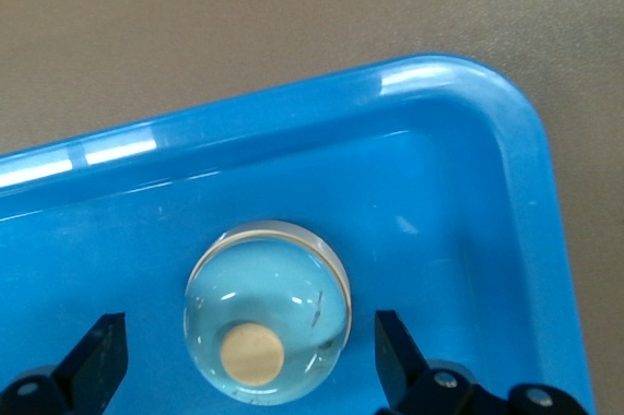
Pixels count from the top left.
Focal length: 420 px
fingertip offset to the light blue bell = right 0.3 in, up 0.6 in, back 1.1 in
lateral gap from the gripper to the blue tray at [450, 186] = right 3.0 in
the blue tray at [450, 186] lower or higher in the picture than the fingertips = higher
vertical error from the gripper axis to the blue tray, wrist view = up 2.1 in
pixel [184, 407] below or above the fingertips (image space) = below
